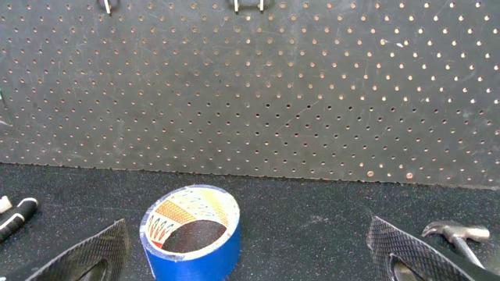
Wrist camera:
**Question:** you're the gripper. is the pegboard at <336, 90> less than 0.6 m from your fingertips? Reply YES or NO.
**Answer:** YES

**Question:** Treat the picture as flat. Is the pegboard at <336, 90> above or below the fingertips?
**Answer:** above

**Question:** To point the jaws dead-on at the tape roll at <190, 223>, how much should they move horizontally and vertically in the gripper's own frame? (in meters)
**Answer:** left 0.070 m, down 0.146 m

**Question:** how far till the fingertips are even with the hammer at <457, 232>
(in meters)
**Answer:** 0.113 m

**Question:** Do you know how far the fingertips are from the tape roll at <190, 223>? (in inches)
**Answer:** 8.4 in

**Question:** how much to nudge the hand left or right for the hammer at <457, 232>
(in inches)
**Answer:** right 8.2 in

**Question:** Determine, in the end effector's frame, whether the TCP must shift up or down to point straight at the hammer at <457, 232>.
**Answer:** down

